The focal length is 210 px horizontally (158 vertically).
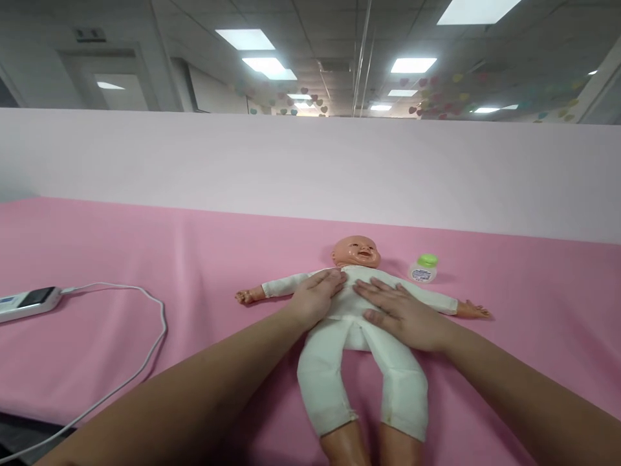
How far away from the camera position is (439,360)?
321 mm

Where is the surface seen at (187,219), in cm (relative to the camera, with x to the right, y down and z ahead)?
(-48.1, -7.1, 82.2)

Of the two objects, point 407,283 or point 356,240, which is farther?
point 356,240

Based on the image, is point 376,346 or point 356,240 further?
point 356,240

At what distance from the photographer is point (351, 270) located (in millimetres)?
440

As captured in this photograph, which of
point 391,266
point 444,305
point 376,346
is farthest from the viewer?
point 391,266

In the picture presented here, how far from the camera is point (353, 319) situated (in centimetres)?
32.4

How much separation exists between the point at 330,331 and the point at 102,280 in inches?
21.81

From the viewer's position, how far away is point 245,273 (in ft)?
1.73

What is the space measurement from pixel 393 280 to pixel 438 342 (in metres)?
0.17

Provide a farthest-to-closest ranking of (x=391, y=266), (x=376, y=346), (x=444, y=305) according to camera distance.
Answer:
1. (x=391, y=266)
2. (x=444, y=305)
3. (x=376, y=346)

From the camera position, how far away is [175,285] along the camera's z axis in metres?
0.47

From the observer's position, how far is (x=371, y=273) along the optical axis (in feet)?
1.43

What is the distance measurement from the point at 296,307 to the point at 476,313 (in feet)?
1.18

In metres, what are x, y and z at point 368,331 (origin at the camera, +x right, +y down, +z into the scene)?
(0.085, 0.192, 0.302)

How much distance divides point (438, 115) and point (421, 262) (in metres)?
2.05

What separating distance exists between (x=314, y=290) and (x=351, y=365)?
6.19 inches

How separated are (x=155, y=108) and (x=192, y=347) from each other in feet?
9.16

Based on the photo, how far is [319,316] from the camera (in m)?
0.31

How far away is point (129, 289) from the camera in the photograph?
0.47 meters

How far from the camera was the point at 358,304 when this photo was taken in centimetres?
35.0

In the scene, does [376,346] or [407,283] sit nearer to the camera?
[376,346]

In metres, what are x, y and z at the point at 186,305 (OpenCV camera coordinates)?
(-0.246, 0.191, 0.420)
